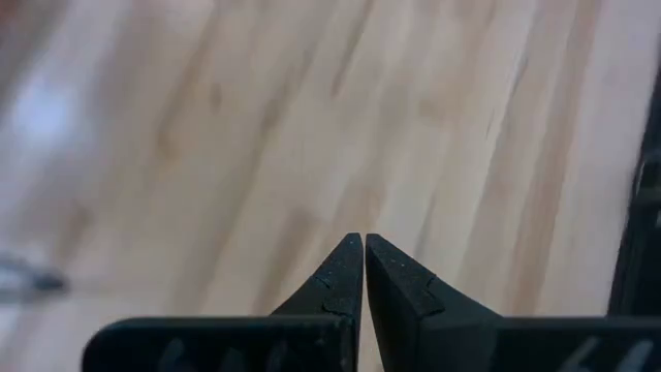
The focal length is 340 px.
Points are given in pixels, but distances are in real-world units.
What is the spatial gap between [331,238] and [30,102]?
1.244 ft

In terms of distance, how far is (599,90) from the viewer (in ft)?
1.20

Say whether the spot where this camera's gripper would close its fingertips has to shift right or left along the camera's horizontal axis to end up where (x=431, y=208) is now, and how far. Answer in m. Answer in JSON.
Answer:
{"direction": "right", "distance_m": 0.091}

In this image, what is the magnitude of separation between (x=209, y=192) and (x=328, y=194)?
12.7 centimetres

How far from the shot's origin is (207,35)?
393 millimetres

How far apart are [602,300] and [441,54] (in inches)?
11.88

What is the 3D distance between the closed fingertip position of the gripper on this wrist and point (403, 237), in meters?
0.24

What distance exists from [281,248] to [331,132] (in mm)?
134

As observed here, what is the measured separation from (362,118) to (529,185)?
0.19 metres

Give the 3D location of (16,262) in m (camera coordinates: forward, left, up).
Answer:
(0.343, 0.329, -0.076)

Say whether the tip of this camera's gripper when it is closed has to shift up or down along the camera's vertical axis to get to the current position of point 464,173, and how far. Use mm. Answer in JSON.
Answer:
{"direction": "up", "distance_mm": 36}

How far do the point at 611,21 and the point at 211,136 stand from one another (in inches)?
18.82

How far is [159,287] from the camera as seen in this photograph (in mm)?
335

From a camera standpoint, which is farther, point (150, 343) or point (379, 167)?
point (379, 167)

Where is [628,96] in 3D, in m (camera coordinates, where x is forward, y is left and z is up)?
(0.364, -0.325, 0.102)

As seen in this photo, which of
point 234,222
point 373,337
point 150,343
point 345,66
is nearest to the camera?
point 150,343

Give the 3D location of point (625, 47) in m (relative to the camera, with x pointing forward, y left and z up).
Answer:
(0.377, -0.332, 0.162)

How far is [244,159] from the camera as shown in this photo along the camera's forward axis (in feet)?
1.18

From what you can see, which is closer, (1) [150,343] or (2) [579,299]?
(1) [150,343]

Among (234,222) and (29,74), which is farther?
(29,74)

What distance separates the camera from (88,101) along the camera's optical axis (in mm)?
380

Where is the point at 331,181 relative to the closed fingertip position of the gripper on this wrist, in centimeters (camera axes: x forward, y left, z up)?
(24.3, 1.3, 2.7)

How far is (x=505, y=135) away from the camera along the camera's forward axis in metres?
0.36

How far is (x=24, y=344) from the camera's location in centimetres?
32.6

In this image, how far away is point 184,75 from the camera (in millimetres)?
383

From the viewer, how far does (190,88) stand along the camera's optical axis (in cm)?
38.0

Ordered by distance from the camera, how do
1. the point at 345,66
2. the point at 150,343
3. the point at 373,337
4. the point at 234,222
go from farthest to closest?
1. the point at 345,66
2. the point at 234,222
3. the point at 373,337
4. the point at 150,343
